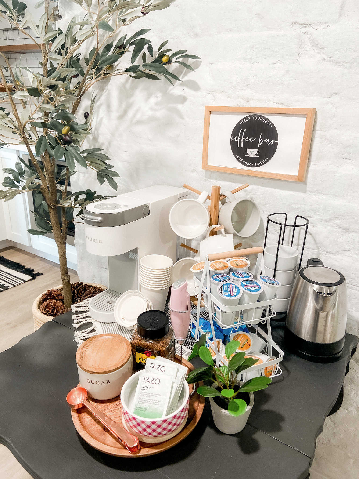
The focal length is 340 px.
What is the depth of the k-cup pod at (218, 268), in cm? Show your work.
Edge pixels: (209, 267), (230, 267)
True size ≈ 6.0 cm
Size in pixels = 230 − 209 = 21 px
Depth = focal length × true size ÷ size in pixels = 340 × 6.0 ÷ 21 = 97.1 cm
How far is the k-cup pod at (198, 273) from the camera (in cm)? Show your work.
Edge pixels: (202, 261), (205, 286)
True size ≈ 7.6 cm
Size in pixels = √((205 − 202)² + (286 − 261)²) = 25 px
Depth = focal length × true size ÷ size in pixels = 340 × 7.6 ÷ 25 = 103.4 cm
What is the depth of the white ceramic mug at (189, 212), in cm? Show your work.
Edge pixels: (206, 191), (177, 235)
True size ≈ 19.8 cm
Size in pixels = √((206 − 177)² + (235 − 191)²) = 53 px
Depth = focal length × true size ÷ size in pixels = 340 × 19.8 ÷ 53 = 127.0 cm
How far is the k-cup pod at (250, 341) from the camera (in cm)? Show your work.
Edge pixels: (230, 339), (266, 345)
True size ≈ 10.3 cm
Size in pixels = √((266 − 230)² + (345 − 339)²) = 36 px
Depth = focal length × true size ÷ size in pixels = 340 × 10.3 ÷ 36 = 97.3 cm
